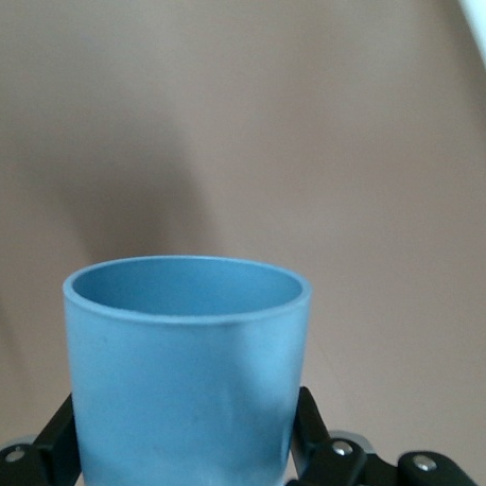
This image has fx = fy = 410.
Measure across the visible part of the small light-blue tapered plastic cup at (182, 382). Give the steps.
True span ≈ 7.3 cm
Edge pixels: (72, 382), (299, 382)
Apparent span = 299 − 72 = 227 px
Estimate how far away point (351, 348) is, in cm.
34.4
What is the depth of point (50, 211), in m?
0.327
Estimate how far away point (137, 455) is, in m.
0.116
